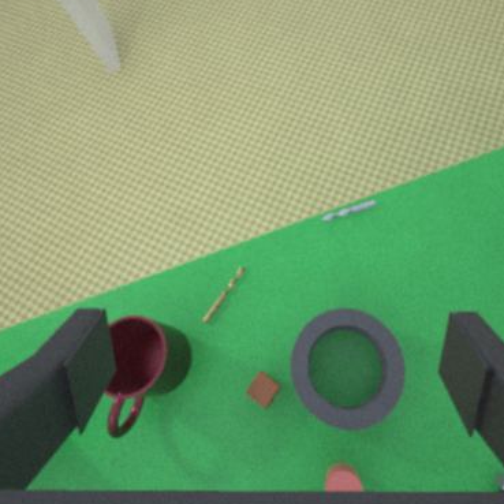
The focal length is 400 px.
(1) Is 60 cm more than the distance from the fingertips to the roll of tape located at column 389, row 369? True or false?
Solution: True.
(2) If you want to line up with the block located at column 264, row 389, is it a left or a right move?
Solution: left
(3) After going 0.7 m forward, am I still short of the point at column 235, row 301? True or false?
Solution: False.
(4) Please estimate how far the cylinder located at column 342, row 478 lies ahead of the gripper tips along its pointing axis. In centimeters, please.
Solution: 15.1
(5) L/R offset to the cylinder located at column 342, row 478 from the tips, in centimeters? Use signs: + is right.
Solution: 5.4
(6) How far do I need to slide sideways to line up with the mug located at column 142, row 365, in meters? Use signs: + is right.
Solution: -0.154
